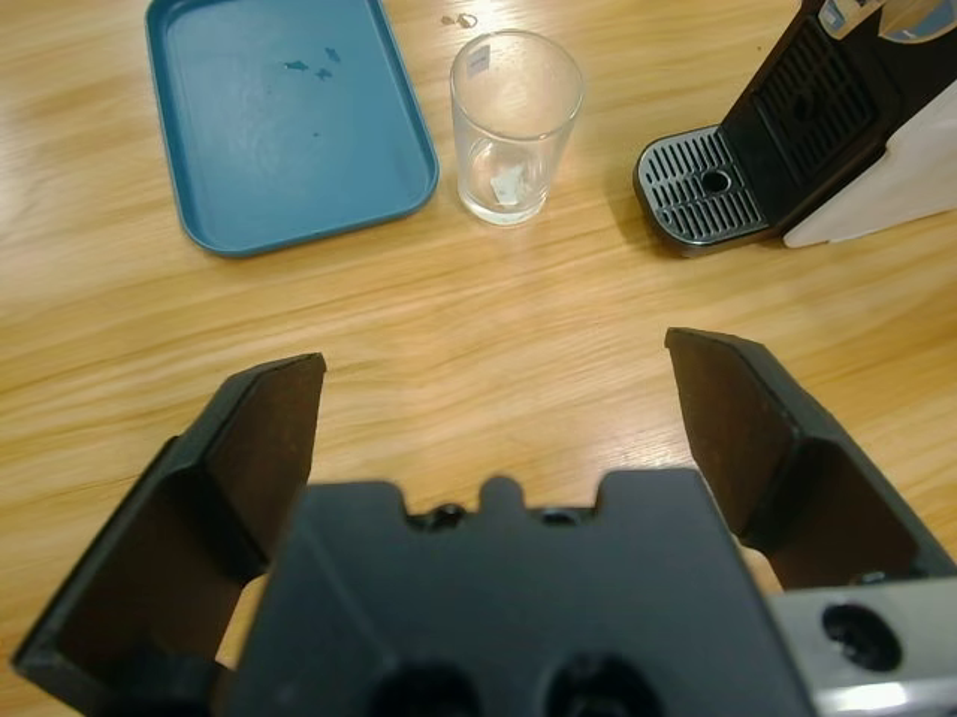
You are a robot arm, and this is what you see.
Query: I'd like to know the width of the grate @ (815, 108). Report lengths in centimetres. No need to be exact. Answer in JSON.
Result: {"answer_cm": 6}
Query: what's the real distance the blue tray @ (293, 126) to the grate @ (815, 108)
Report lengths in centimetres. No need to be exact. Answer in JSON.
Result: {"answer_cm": 33}
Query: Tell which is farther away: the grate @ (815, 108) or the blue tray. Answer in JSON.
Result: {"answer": "blue tray"}
